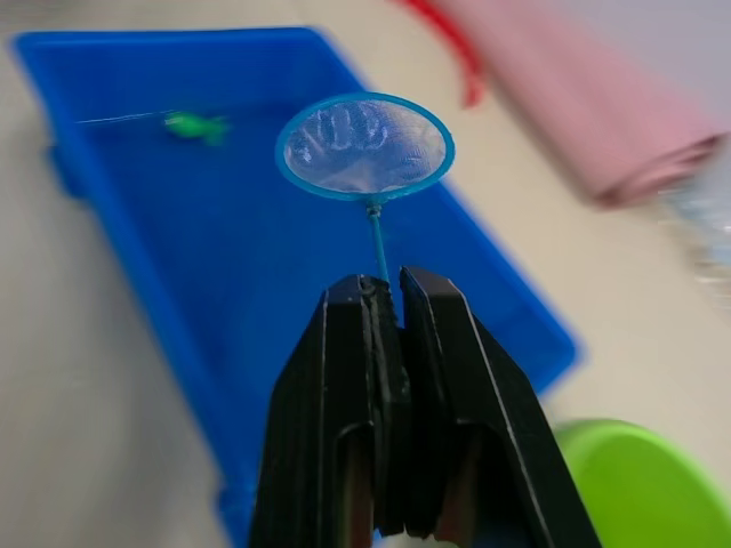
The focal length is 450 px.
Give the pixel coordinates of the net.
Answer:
(364, 146)

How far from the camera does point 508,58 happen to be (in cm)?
55.7

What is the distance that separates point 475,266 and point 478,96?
1.161 ft

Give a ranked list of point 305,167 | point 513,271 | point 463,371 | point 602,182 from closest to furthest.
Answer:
point 463,371
point 305,167
point 513,271
point 602,182

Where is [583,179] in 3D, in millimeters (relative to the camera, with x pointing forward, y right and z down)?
(486, 238, -99)

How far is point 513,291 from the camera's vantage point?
26.5cm

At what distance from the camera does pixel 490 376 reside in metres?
0.062

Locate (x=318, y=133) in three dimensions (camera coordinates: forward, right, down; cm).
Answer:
(19.4, -2.0, -5.9)

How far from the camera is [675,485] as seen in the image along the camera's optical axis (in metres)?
0.224

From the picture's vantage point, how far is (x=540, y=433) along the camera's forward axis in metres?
0.058

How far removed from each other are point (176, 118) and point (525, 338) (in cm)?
26.2

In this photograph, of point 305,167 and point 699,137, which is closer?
point 305,167

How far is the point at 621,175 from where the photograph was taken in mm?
465

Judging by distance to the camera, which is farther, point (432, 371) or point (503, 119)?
point (503, 119)

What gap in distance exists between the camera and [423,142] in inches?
7.65

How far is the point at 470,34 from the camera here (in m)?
0.580

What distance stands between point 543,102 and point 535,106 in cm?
1.1

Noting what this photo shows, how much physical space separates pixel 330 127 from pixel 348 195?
0.109ft
